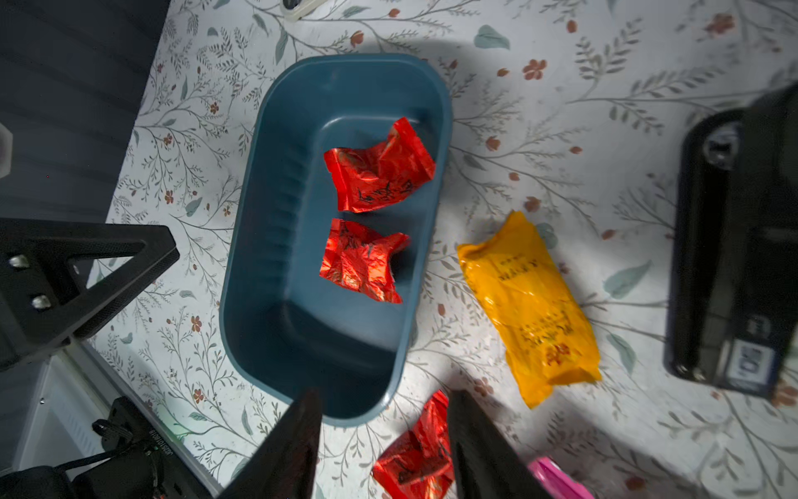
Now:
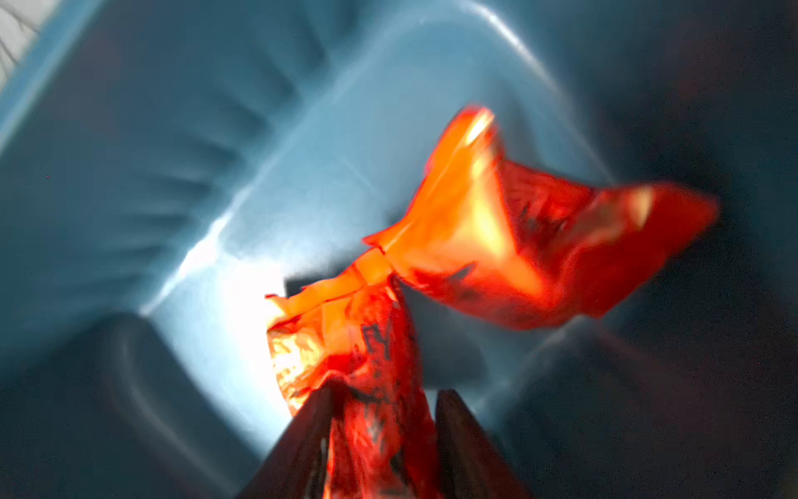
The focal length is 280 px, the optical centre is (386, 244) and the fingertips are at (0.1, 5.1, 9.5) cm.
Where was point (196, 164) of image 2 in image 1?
[281, 221]
